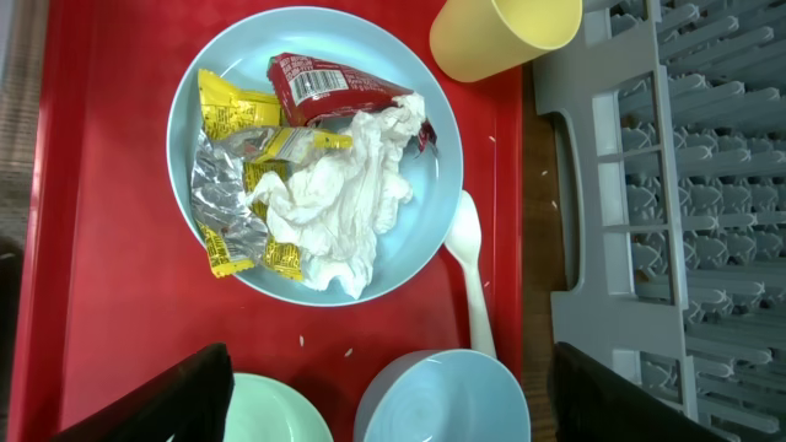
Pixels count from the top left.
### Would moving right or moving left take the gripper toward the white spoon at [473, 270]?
right

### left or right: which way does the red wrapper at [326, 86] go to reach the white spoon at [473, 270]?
right

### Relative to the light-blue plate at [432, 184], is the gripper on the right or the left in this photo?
left

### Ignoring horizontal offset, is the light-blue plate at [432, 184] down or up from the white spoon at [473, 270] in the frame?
up

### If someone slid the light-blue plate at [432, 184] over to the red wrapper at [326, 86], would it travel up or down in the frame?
up

